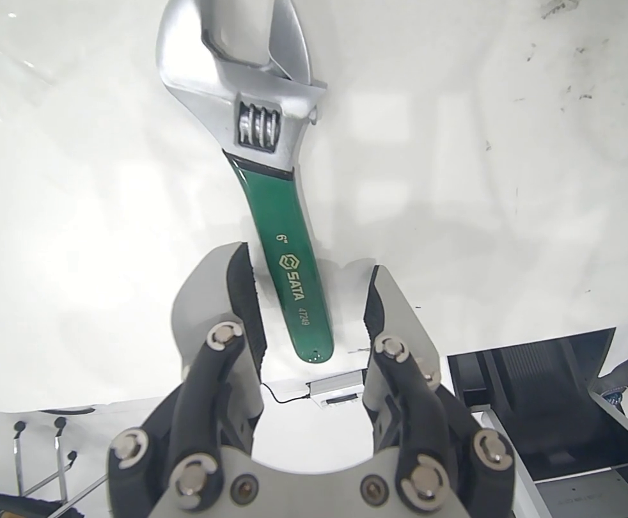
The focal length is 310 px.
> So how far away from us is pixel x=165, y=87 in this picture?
0.083 m
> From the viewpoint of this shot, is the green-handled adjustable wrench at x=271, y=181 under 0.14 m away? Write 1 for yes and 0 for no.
1
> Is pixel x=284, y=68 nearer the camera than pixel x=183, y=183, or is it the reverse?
pixel x=284, y=68
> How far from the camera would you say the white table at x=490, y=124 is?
0.094 m
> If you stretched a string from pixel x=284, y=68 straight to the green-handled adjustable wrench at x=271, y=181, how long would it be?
0.032 m
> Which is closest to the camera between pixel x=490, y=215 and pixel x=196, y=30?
pixel x=196, y=30
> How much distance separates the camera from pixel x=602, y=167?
0.100 m
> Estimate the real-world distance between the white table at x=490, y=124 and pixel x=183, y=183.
0.102 m
